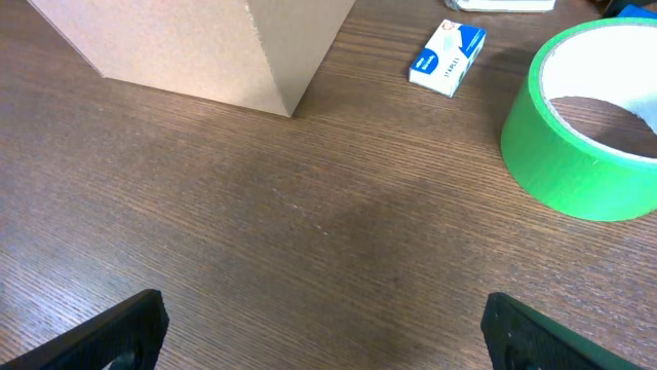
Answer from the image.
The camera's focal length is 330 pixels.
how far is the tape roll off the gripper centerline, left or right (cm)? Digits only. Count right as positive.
12.0
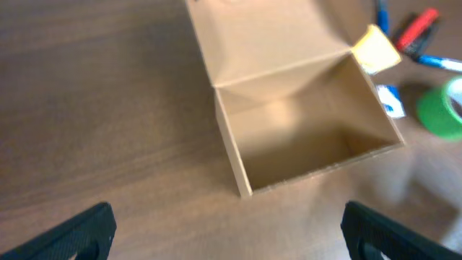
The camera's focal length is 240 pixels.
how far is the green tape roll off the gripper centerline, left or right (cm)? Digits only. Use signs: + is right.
31.9
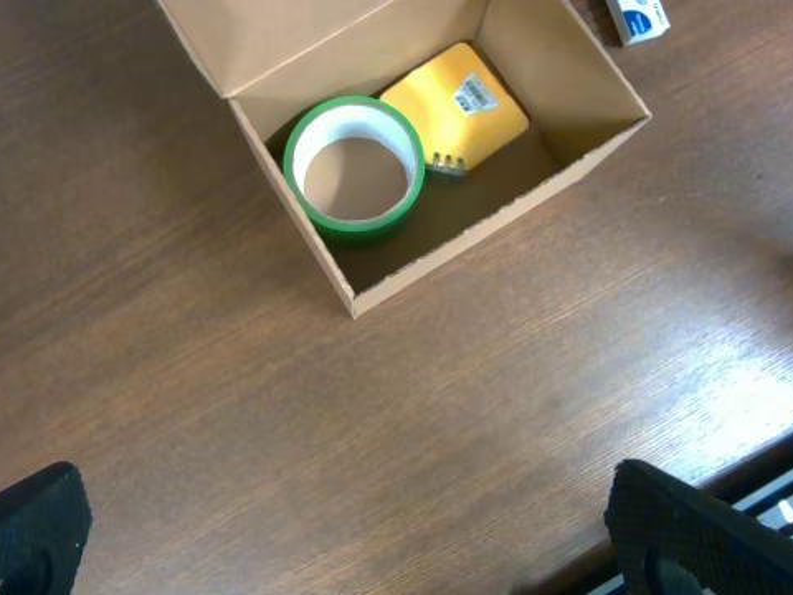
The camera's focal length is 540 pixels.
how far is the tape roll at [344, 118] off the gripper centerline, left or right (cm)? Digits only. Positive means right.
-0.7
